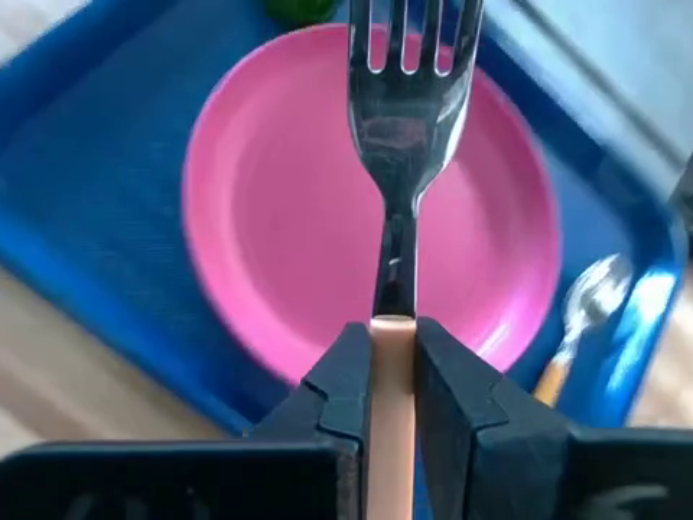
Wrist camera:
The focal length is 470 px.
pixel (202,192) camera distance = 260 millimeters.
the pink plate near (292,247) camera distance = 295 millimeters.
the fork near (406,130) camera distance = 114 millimeters.
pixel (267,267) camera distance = 286 millimeters.
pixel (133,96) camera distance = 292 millimeters.
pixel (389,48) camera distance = 115 millimeters.
